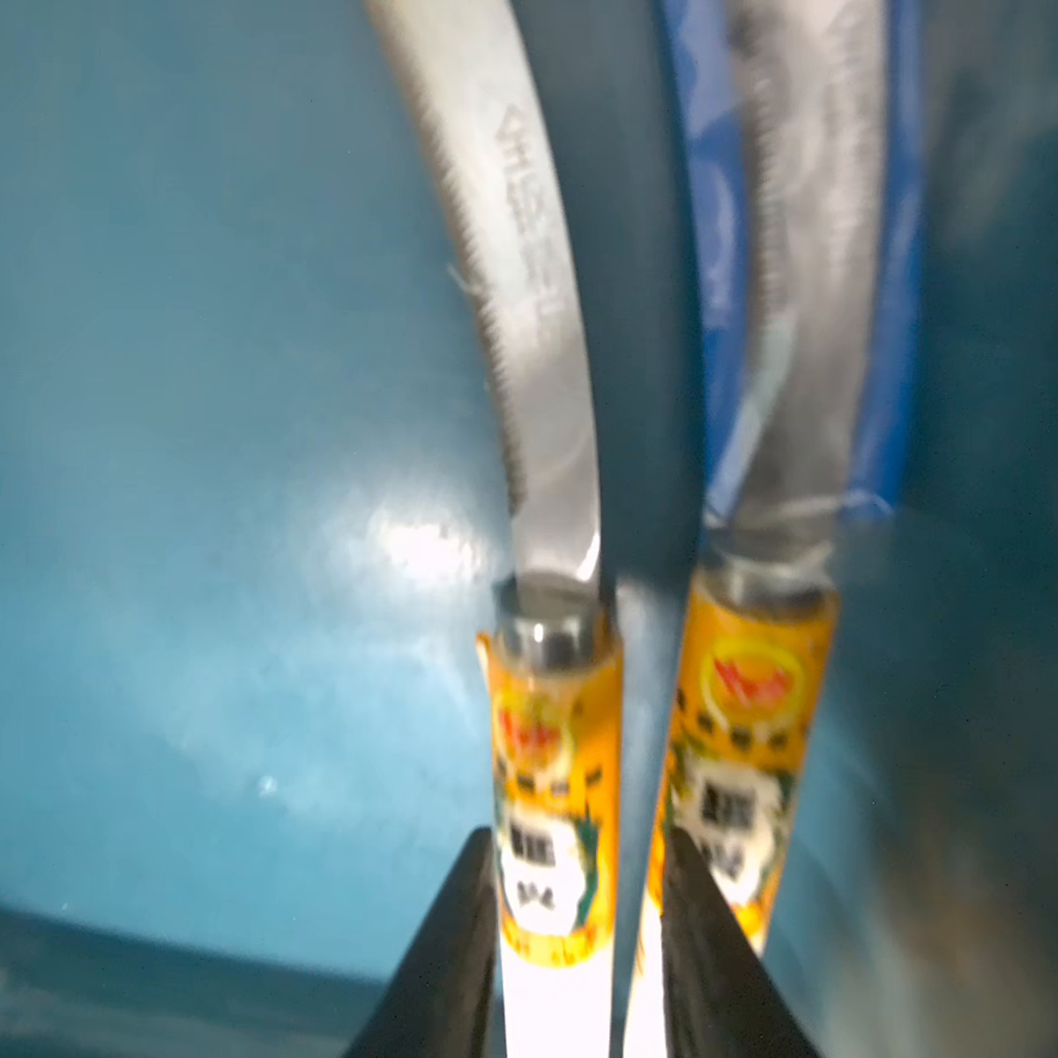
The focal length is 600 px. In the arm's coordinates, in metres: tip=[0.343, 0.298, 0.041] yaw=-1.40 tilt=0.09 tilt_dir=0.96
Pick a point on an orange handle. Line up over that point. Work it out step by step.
Orange handle: at (556, 711)
Going straight down, the gripper lands at: (580, 855)
Error right in the picture ≈ -0.003 m
Error up in the picture ≈ 0.027 m
Picture right, in the arm's axes = (cos(yaw), sin(yaw)) = (cos(-1.40), sin(-1.40)) = (0.170, -0.985)
Picture up, in the arm's axes = (-sin(yaw), cos(yaw)) = (0.985, 0.170)
Move = error right × picture right + error up × picture up = -0.003 × (0.170, -0.985) + 0.027 × (0.985, 0.170) = (0.026, 0.008) m
New position = tip + move = (0.343, 0.298) + (0.026, 0.008) = (0.369, 0.306) m
Distance to move = √(0.026² + 0.008²) = 0.027 m
Lined up already (within 0.02 m)? 0.027 ≥ 0.02, so no
